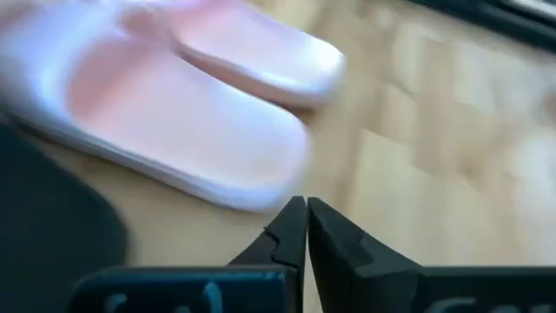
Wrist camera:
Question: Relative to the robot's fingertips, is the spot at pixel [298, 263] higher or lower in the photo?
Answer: In the photo, the spot at pixel [298, 263] appears lower than the robot's fingertips.

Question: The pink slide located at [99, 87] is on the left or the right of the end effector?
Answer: Pretty sure it's left.

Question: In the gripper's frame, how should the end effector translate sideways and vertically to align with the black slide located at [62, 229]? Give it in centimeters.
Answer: You'd move 12.7 cm to the left and 3.1 cm down.

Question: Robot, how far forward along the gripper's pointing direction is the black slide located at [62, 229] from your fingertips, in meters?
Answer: Close to 0.030 m.

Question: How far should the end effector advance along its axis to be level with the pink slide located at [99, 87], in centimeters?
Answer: About 10.2 cm, forward only.

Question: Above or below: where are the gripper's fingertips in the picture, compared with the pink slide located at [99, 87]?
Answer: In the picture, the gripper's fingertips are below the pink slide located at [99, 87].

